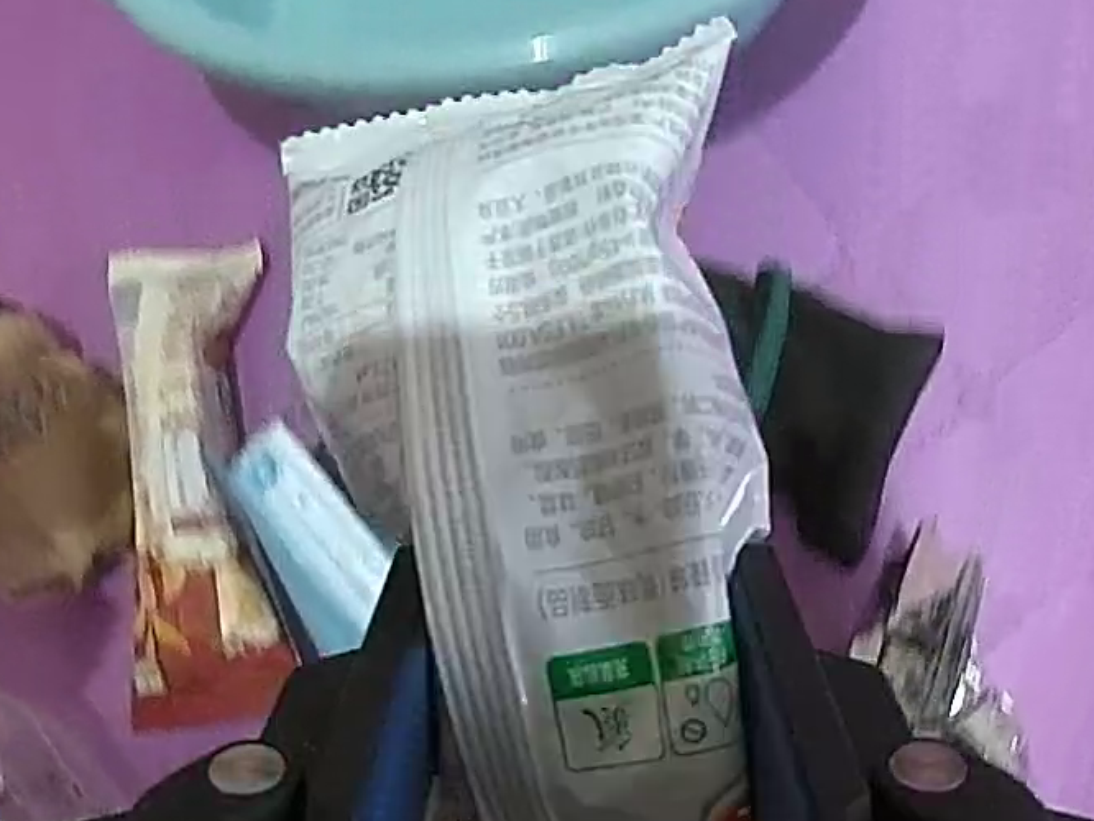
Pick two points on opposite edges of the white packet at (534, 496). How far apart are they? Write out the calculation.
True span: about 4.6 cm
Edges: (363, 510), (766, 478)
Span in pixels = sqrt((766 - 363)^2 + (510 - 478)^2) = 404 px
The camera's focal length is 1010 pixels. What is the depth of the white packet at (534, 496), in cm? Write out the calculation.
Depth = focal length * true span / span in pixels = 1010 * 4.6 / 404 = 11.5 cm
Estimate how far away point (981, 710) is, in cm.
20.9
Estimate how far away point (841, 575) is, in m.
0.256
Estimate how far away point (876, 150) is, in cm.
31.0
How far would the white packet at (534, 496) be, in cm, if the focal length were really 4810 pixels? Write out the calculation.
Depth = focal length * true span / span in pixels = 4810 * 4.6 / 404 = 54.8 cm
